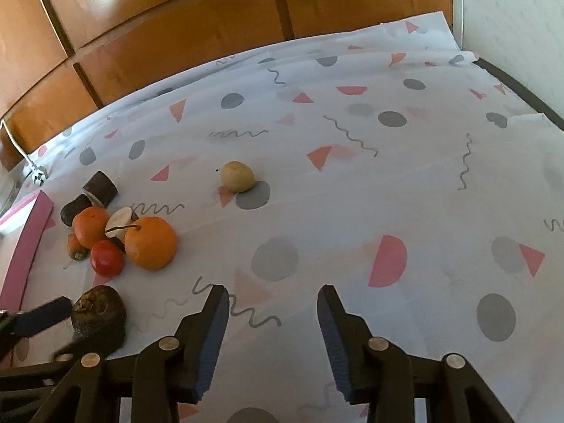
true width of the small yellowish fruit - 2.6 centimetres
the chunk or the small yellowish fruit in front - the chunk
